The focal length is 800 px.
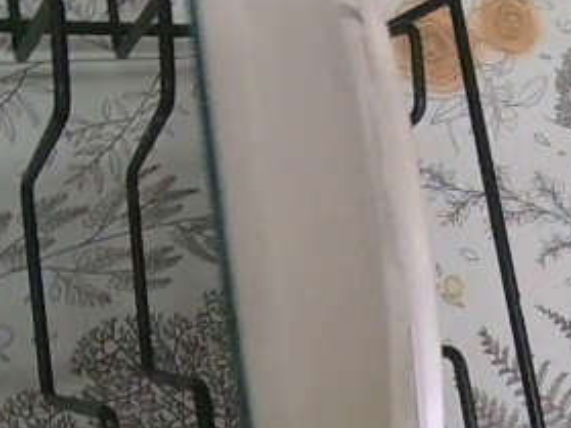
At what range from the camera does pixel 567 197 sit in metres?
0.316

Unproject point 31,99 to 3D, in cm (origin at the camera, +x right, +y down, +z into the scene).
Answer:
(-7.2, -3.3, 24.5)

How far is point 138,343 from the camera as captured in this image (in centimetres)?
24.2

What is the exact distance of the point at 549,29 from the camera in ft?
1.084

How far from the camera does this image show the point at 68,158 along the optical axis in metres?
0.245

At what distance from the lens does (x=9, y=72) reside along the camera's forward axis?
0.801 ft

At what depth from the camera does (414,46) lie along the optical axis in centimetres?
29.9

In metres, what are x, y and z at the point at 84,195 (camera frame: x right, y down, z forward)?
(-0.057, -0.005, 0.245)

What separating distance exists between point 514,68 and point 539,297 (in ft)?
0.310

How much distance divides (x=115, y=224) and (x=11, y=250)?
0.096ft

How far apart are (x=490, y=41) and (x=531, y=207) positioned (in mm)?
69

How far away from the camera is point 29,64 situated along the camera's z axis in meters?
0.247

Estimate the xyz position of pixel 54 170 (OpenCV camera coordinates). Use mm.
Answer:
(-66, -12, 243)

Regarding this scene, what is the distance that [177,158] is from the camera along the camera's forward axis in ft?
0.845

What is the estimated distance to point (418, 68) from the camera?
0.296 meters
